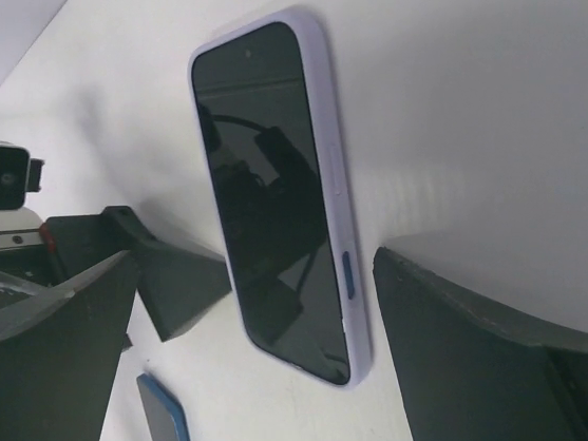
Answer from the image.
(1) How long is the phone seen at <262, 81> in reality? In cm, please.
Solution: 15.2 centimeters
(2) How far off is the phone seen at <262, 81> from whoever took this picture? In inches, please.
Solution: 6.2 inches
